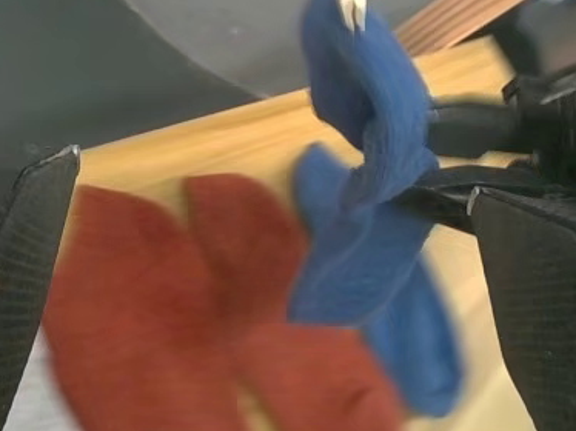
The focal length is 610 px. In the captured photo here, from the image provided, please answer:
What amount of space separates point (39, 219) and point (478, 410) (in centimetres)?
36.2

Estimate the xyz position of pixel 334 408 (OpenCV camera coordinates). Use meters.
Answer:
(0.024, 0.100, 0.328)

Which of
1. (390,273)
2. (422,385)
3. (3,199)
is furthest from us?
(422,385)

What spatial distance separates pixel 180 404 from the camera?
271mm

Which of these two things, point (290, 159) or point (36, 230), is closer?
point (36, 230)

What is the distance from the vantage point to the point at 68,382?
0.820ft

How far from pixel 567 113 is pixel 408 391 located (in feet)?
0.656

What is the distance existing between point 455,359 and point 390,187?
218mm

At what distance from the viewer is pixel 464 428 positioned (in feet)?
1.238

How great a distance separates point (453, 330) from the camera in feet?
1.314

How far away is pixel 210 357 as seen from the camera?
11.70 inches

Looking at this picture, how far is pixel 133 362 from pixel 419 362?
183 millimetres

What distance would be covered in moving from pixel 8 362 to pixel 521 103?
22.0 cm

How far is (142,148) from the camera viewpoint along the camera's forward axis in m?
0.333

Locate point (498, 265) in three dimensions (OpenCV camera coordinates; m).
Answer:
(0.034, 0.008, 0.103)

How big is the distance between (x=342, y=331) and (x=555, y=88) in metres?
0.175

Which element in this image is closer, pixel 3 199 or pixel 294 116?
pixel 3 199

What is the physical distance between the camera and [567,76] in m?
0.230

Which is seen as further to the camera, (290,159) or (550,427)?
(290,159)

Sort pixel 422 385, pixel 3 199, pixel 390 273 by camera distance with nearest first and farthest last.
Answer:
pixel 3 199 < pixel 390 273 < pixel 422 385

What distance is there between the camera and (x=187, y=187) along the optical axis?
33.7cm

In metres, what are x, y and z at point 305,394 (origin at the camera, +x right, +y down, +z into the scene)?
(0.008, 0.092, 0.323)

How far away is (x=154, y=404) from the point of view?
0.867 feet
